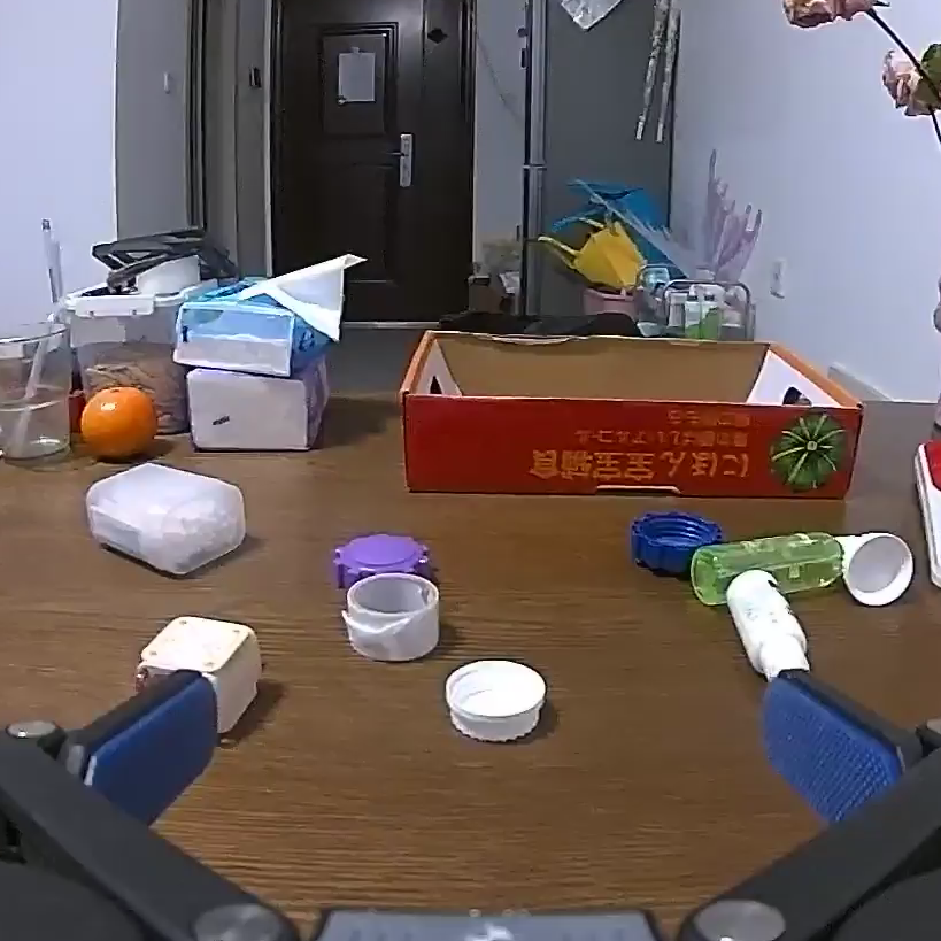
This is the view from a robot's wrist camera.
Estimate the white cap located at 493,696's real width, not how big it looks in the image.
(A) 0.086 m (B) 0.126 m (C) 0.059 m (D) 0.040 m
(D) 0.040 m
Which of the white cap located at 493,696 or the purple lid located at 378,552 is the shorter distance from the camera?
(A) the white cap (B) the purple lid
(A) the white cap
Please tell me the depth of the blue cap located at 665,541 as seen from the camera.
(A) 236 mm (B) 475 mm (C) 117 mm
(B) 475 mm
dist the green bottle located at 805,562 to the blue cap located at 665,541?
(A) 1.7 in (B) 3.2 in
(B) 3.2 in
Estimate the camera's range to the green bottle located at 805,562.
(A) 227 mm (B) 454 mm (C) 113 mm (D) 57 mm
(B) 454 mm
